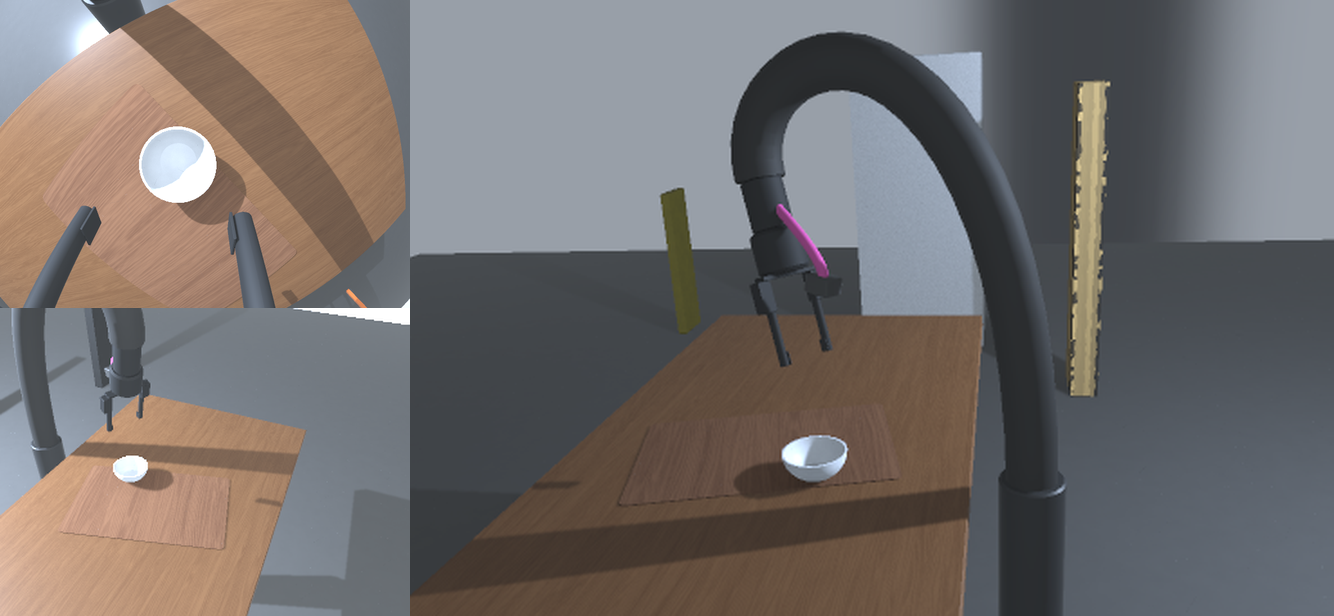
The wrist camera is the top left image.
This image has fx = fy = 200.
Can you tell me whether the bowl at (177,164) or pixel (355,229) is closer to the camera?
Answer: The bowl at (177,164).
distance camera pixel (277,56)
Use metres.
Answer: Roughly 0.276m.
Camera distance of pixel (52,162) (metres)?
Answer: Roughly 0.264m.
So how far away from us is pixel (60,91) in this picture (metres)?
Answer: Roughly 0.251m.
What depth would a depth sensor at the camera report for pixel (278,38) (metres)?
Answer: Roughly 0.272m.
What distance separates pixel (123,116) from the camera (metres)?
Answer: Roughly 0.266m.
